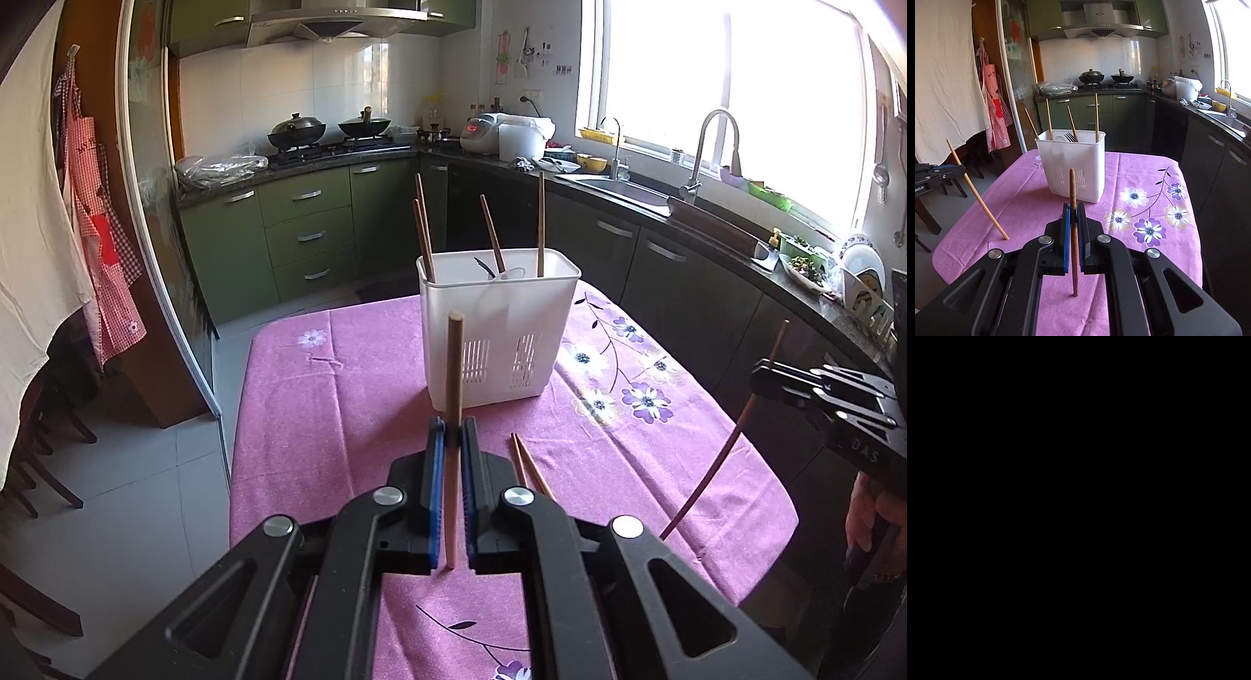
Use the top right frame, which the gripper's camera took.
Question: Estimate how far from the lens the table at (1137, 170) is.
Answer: 474 mm

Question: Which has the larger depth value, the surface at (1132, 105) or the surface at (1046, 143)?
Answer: the surface at (1132, 105)

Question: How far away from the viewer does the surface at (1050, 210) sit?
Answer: 367 mm

